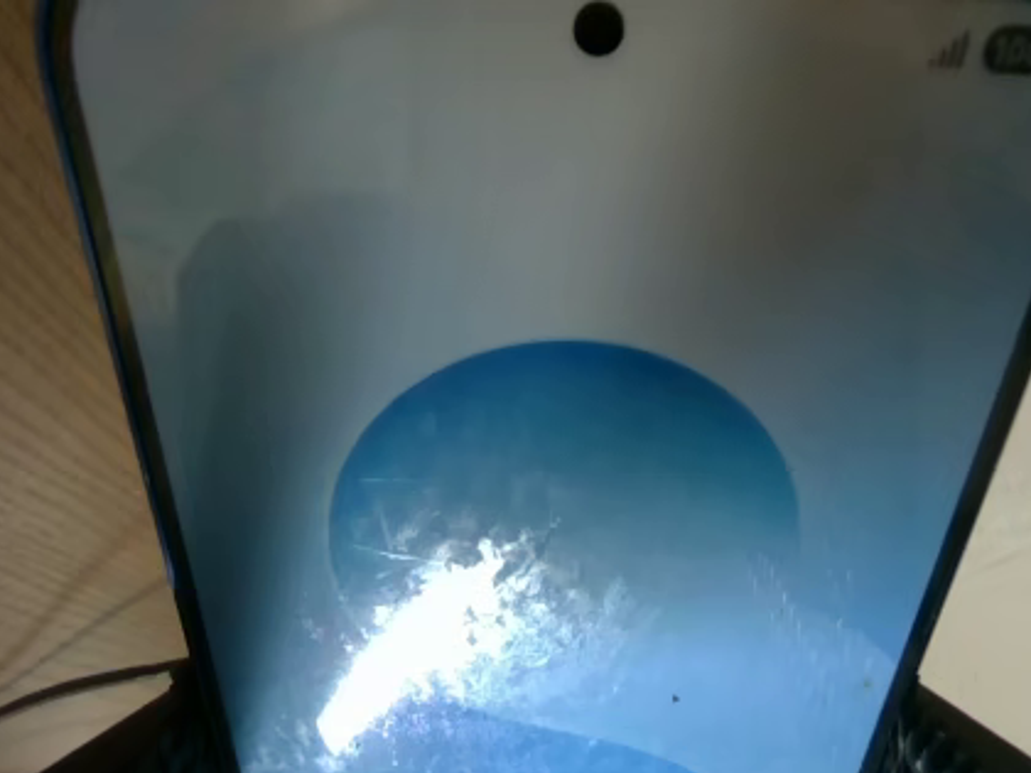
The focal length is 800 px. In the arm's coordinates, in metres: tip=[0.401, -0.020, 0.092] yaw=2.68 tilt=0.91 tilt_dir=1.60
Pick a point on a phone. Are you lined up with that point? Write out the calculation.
Phone: pixel (580, 273)
Where the gripper would land if lowered vertically: (547, 724)
Gap right in the picture ≈ 0.021 m
Gap up in the picture ≈ 0.043 m
Picture right, in the arm's axes = (cos(yaw), sin(yaw)) = (cos(2.68), sin(2.68)) = (-0.895, 0.445)
Picture up, in the arm's axes = (-sin(yaw), cos(yaw)) = (-0.445, -0.895)
Move = gap right × picture right + gap up × picture up = 0.021 × (-0.895, 0.445) + 0.043 × (-0.445, -0.895) = (-0.038, -0.029) m
New position = tip + move = (0.401, -0.020) + (-0.038, -0.029) = (0.363, -0.049) m
Distance to move = √((-0.038)² + (-0.029)²) = 0.048 m
Lined up (within 0.02 m)? 0.048 ≥ 0.02, so no
